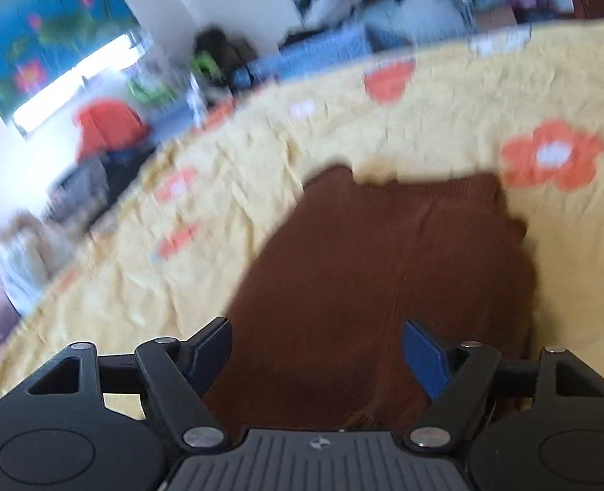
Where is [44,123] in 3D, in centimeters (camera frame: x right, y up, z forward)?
(-155.2, 71.6, 184.6)

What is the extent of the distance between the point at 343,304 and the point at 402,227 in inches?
2.71

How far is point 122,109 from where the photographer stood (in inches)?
57.16

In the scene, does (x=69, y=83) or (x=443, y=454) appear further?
(x=69, y=83)

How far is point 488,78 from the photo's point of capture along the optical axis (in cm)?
40.7

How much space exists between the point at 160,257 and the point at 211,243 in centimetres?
9.6

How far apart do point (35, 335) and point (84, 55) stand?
2238 mm

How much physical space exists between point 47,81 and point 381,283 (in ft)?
8.144

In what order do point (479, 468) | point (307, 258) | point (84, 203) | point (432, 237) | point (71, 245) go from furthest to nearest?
point (84, 203) → point (71, 245) → point (307, 258) → point (432, 237) → point (479, 468)

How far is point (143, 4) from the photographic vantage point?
7.511 feet

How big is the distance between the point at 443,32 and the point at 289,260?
172.8cm

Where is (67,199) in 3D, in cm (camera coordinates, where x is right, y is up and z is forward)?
(-67.9, 12.9, 96.0)

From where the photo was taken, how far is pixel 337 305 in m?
0.233

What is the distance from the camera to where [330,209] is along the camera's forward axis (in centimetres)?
31.0

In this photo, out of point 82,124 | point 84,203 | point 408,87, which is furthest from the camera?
point 82,124

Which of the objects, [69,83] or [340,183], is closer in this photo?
[340,183]

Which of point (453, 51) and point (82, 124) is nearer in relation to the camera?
point (453, 51)

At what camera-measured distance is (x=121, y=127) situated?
1420 millimetres

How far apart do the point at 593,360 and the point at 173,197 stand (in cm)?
60.7

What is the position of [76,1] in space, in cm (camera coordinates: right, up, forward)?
(-153.8, 161.5, 187.0)

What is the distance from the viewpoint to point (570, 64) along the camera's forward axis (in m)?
0.339

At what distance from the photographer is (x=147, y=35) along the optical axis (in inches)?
91.72

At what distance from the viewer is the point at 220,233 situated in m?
0.451
